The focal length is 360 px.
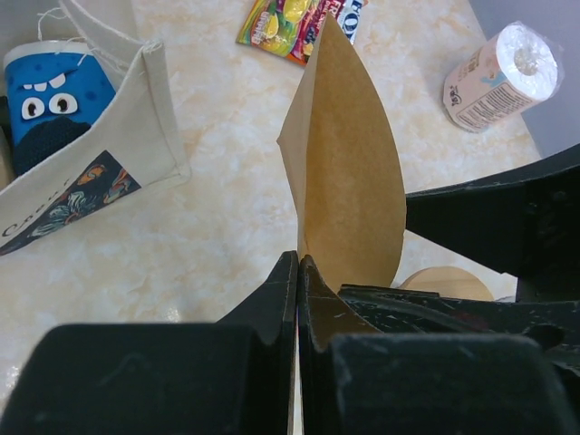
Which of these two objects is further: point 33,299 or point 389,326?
point 33,299

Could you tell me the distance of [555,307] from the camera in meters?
0.101

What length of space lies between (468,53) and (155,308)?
62.0 centimetres

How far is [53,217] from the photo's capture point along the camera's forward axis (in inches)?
11.63

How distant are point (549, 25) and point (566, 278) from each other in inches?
24.39

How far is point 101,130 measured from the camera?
0.183 meters

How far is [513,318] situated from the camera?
4.14 inches

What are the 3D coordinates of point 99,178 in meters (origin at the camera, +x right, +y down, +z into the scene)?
(-0.163, -0.033, 0.293)

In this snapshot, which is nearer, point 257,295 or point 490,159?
point 257,295

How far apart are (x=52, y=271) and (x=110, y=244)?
6.1 cm

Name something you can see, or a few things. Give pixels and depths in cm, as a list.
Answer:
- brown paper coffee filter [349,181]: 14.0 cm

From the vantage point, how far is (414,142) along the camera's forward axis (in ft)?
1.720

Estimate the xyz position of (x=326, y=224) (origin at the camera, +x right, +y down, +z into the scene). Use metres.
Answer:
(0.013, 0.003, 0.145)

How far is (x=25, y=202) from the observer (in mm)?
193

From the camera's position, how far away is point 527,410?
0.029 metres

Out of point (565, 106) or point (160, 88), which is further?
point (565, 106)

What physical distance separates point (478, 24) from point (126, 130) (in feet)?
2.073

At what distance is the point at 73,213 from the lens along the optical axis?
1.030ft
